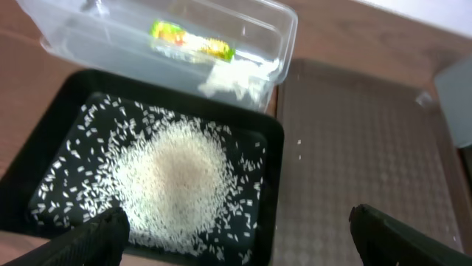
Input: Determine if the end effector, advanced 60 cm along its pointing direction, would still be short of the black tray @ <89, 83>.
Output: No
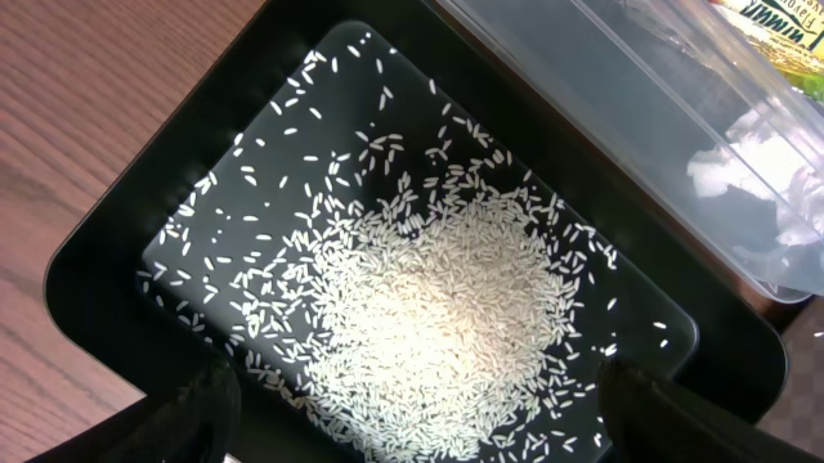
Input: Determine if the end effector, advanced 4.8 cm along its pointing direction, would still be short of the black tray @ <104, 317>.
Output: Yes
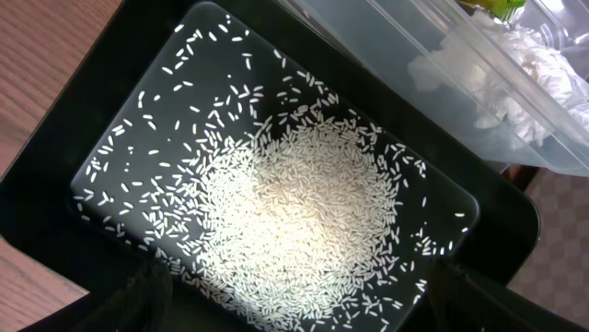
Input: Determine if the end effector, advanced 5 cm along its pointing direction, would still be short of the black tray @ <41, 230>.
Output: Yes
